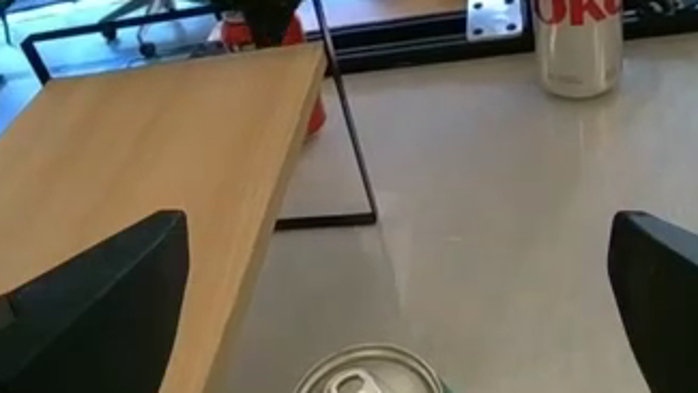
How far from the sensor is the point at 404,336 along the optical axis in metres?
0.414

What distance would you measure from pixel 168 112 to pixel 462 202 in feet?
0.709

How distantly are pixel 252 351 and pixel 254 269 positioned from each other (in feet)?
0.531

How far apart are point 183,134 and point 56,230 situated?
80mm

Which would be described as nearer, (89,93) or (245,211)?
(245,211)

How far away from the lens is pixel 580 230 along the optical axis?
0.448 metres

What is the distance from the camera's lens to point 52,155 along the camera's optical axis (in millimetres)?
372

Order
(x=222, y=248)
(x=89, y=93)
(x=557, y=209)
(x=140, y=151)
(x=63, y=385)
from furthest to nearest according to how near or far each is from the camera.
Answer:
(x=557, y=209), (x=89, y=93), (x=140, y=151), (x=222, y=248), (x=63, y=385)

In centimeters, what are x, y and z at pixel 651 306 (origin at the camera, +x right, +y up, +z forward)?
(4.0, -1.4, 9.6)

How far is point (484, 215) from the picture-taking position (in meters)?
0.476

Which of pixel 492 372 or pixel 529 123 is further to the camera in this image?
pixel 529 123

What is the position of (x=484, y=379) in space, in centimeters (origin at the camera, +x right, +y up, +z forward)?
(7.0, -9.5, 38.0)

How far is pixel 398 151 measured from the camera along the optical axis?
0.553 metres

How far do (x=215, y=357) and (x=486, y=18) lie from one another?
0.498m

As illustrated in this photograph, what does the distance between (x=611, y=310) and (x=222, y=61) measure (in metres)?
0.265

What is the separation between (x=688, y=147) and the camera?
48.7 cm

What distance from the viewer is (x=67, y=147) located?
0.377 m

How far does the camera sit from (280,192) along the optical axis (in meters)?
0.315

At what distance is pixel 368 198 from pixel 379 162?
0.144 ft

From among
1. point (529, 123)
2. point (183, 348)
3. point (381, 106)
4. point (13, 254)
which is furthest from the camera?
point (381, 106)

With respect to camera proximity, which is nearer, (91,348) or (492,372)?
(91,348)

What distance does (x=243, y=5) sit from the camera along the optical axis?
444 mm

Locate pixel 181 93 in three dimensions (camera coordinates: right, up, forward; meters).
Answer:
(-0.097, 0.060, 0.394)
